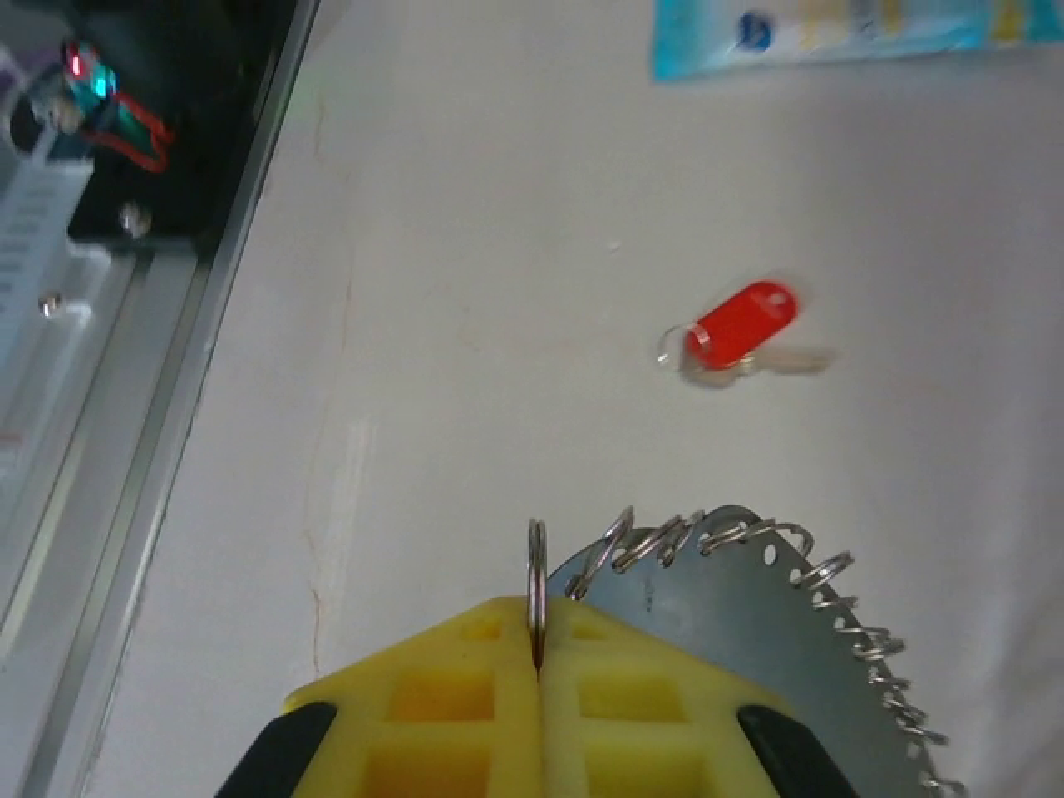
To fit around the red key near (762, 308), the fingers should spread 2.2 centimeters.
